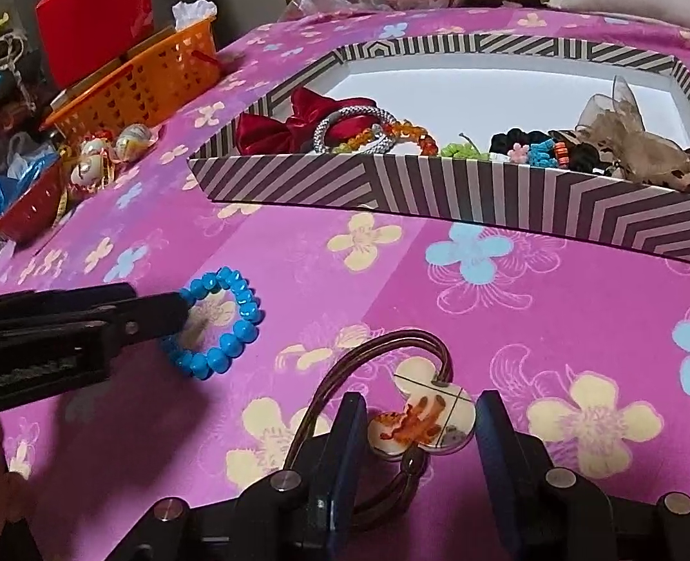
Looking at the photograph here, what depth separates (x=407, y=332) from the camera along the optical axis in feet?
0.493

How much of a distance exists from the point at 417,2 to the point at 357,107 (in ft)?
2.251

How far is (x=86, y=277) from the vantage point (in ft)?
0.926

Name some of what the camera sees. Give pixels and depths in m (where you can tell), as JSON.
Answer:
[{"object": "white flower charm", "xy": [425, 414], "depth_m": 0.121}, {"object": "blue bracelet", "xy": [230, 327]}, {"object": "striped box", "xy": [474, 197], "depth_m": 0.167}]

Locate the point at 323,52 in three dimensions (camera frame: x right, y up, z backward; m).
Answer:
(-0.044, 0.338, -0.524)

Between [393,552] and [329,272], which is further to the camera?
[329,272]

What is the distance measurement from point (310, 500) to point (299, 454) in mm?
16

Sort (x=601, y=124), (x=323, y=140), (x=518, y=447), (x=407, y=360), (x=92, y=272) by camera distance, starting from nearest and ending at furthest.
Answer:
(x=518, y=447) < (x=407, y=360) < (x=601, y=124) < (x=323, y=140) < (x=92, y=272)

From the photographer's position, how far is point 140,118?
1.671 feet

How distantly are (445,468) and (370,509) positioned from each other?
0.027 meters

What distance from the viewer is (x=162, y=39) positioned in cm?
49.1

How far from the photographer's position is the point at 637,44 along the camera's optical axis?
31.1 cm

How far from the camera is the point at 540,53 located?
27.4 centimetres

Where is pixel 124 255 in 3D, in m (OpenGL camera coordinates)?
(-0.174, 0.021, -0.277)

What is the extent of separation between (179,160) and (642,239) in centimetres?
40.0

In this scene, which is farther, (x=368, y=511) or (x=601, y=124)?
(x=601, y=124)

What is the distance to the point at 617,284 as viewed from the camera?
13.4 centimetres

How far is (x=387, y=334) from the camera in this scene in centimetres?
15.3
